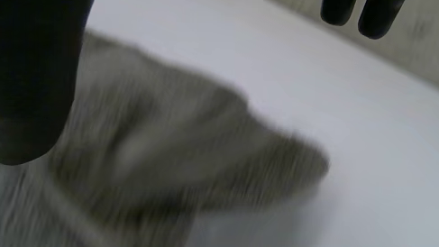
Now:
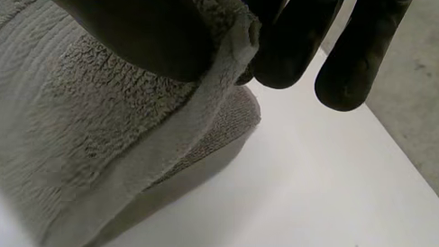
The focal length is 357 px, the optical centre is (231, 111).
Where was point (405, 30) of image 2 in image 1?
out of view
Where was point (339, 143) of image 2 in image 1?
out of view
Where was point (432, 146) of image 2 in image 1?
out of view
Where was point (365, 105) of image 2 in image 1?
out of view
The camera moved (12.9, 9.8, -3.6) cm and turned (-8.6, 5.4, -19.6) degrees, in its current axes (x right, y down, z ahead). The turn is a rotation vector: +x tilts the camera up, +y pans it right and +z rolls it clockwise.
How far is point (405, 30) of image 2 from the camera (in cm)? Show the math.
Same point in image 1: out of view, so can't triangulate
Depth: about 56.2 cm
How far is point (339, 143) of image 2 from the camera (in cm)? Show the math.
Same point in image 1: out of view, so can't triangulate
Depth: about 51.0 cm
